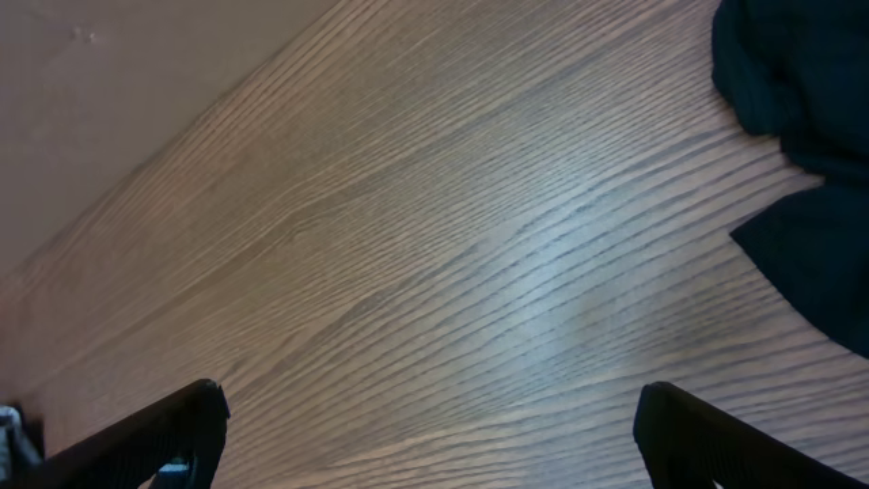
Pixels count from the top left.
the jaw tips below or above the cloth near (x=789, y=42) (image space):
below
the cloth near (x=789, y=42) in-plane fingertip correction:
19.8 centimetres to the right; 7.2 centimetres up
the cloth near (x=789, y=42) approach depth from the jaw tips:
19.7 centimetres
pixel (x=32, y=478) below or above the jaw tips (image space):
below
